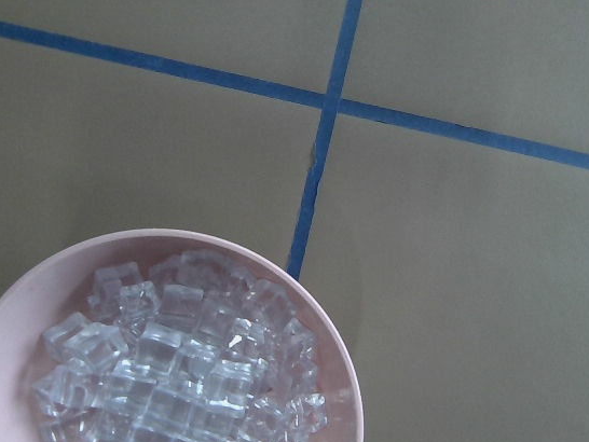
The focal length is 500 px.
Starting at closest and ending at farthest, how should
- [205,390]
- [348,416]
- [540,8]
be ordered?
[348,416] < [205,390] < [540,8]

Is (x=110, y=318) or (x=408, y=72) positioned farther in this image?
(x=408, y=72)

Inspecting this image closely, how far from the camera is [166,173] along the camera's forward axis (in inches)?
13.43

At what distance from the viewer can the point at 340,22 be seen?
338mm

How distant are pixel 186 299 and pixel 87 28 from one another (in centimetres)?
19.5

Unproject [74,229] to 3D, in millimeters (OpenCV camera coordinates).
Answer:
(-149, 6, 343)

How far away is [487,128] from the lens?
33.9cm

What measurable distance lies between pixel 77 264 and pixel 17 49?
173 millimetres

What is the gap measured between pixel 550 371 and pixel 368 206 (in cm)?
17.3

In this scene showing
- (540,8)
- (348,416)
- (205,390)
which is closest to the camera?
(348,416)

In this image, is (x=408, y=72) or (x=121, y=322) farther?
(x=408, y=72)

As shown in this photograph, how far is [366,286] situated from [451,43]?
17.5cm

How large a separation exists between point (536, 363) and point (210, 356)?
22.6 cm

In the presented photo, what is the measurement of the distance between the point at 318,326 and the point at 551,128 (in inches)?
8.46

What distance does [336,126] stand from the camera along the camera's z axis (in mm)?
340

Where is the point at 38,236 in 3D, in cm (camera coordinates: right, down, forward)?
(-17.3, 1.1, 34.3)

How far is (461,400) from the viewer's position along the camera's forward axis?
0.344 m

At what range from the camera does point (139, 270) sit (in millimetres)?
303

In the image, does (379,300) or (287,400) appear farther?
(379,300)

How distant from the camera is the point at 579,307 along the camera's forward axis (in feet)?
1.120

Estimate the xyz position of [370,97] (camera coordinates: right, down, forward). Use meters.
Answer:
(0.052, -0.084, 0.339)

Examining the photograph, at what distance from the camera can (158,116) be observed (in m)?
0.340

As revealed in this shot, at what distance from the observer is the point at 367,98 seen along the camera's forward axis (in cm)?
33.9
